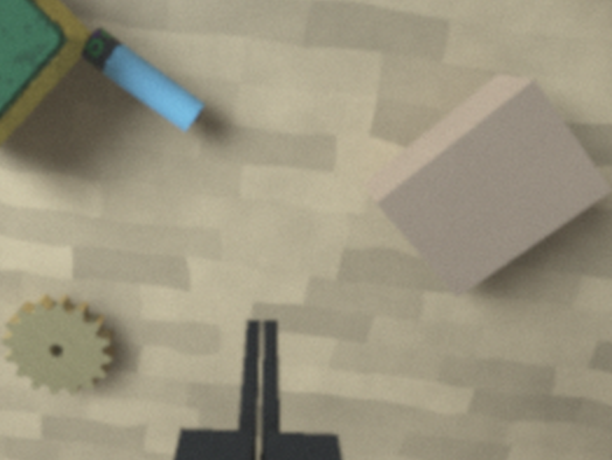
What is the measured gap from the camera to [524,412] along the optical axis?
274mm

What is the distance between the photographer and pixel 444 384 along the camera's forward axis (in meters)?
0.26

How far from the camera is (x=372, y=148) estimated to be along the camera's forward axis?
0.707 ft

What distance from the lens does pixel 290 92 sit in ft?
0.67

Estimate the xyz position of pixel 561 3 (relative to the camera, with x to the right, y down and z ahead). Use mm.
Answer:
(97, -88, 201)

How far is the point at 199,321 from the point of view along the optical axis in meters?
0.24

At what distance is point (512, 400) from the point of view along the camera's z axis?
271 millimetres

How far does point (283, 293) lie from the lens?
238 mm

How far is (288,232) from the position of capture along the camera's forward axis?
0.23 metres

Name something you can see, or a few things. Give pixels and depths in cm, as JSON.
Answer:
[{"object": "gear", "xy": [59, 344], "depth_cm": 23.0}, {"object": "battery", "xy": [141, 78], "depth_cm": 18.3}, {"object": "block", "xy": [487, 183], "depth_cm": 19.6}]
